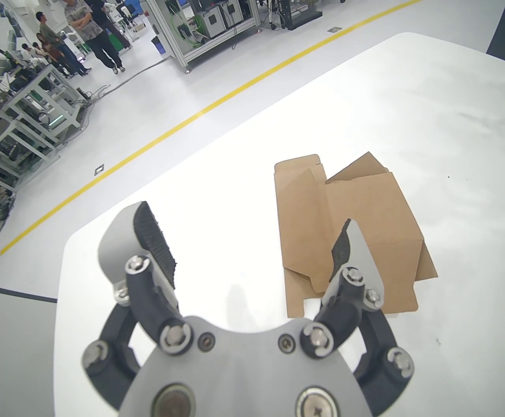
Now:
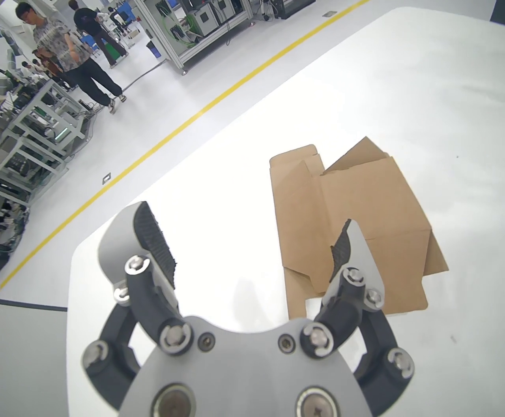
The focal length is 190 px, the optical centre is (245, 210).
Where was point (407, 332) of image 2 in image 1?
[397, 334]
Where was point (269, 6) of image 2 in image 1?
[277, 16]
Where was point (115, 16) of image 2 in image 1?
[122, 8]
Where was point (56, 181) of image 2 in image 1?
[46, 167]
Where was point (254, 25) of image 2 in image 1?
[260, 32]
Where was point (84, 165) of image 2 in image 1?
[77, 154]
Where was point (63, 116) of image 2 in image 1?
[60, 102]
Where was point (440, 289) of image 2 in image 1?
[427, 295]
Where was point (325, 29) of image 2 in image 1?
[329, 44]
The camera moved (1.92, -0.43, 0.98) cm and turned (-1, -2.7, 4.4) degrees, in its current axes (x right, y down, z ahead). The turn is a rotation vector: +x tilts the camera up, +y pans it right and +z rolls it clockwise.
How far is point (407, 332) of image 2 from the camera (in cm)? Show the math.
Match in image 1: (397, 334)
Lens distortion: too large to triangulate
Depth by eye ≈ 16.3 cm
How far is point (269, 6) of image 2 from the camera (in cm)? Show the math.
Match in image 1: (277, 16)
Lens distortion: too large to triangulate
Depth by eye ≈ 214.3 cm
